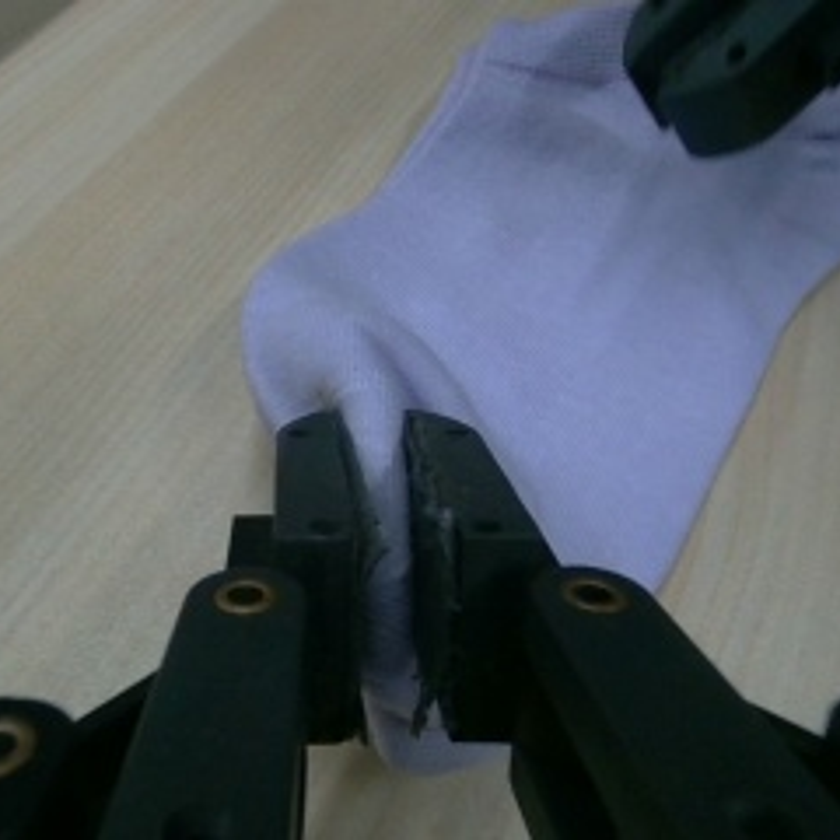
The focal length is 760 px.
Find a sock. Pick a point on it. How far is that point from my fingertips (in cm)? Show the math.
Where the fingertips would meet: pixel (376, 470), depth ≈ 11.4 cm
Sock: pixel (565, 274), depth ≈ 15.3 cm
Forward = object depth - fingertip depth = 15.3 - 11.4 = 3.9 cm
Right of the fingertips ≈ 4.2 cm
Down from the fingertips ≈ -3.7 cm
Total distance = √(forward² + right² + down²) = √(3.9² + 4.2² + (-3.7)²) = 6.8 cm
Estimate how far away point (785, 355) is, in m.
0.150
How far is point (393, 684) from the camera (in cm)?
8.8
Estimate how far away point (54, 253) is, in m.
0.157
